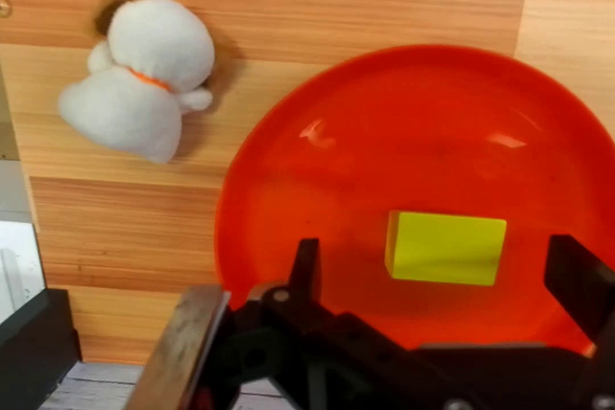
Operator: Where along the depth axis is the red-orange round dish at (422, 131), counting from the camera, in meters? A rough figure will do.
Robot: 0.19 m.
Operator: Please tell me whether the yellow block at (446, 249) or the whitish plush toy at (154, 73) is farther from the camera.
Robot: The yellow block.
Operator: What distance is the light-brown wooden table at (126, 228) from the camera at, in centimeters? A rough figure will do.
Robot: 22 cm.
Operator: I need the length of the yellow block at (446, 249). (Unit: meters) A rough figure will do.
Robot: 0.06 m.
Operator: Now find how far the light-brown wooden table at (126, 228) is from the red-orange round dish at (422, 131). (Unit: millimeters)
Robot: 160 mm.
